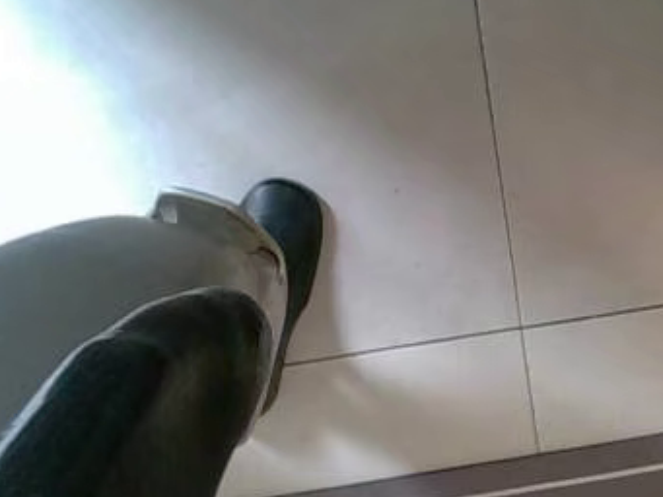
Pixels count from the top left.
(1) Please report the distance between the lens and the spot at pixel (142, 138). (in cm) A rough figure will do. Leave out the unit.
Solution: 63
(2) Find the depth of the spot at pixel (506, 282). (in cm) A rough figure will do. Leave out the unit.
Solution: 61
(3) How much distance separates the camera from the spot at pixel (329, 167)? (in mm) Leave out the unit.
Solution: 617
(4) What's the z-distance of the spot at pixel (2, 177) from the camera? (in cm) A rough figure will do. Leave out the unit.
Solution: 64
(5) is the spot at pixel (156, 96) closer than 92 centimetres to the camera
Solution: Yes.
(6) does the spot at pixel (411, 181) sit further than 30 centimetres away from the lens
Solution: Yes.
